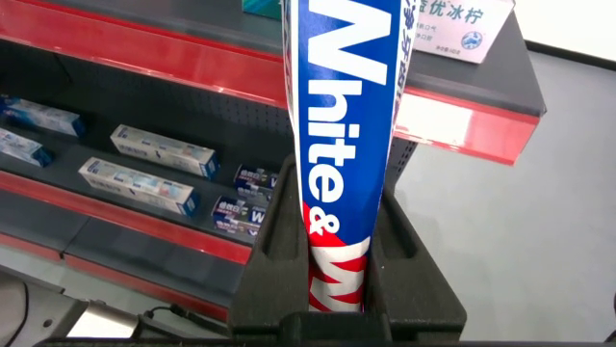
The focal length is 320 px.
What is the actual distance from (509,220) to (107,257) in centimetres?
157.2

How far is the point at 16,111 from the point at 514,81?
3.346ft

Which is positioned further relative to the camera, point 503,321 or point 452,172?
point 452,172

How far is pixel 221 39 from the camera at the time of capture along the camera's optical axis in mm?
259

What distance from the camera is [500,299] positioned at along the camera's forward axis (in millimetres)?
1168

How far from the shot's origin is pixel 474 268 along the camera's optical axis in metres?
1.229

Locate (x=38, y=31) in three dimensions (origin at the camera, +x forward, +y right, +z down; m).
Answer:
(0.288, -0.247, -0.131)

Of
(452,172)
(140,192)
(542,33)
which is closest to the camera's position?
(140,192)

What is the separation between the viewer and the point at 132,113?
84.8 centimetres

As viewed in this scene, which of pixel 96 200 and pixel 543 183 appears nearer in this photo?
pixel 96 200

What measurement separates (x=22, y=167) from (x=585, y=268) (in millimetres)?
1910

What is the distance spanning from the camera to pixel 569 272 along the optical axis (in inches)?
49.31

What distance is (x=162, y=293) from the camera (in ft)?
3.290

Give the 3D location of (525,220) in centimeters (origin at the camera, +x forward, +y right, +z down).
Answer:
(136.9, 95.4, 20.5)

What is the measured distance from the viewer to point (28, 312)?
0.296 meters

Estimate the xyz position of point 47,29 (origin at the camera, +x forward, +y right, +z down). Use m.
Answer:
(0.285, -0.237, -0.132)

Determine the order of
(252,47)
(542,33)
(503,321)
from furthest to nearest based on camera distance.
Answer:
(542,33) → (503,321) → (252,47)

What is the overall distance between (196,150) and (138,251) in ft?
1.697

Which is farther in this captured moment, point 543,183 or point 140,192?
point 543,183

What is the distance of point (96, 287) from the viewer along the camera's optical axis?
3.574ft

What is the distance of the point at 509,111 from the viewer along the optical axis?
0.804 feet

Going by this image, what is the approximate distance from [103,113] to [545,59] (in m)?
2.622

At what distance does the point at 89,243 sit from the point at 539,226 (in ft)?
5.788
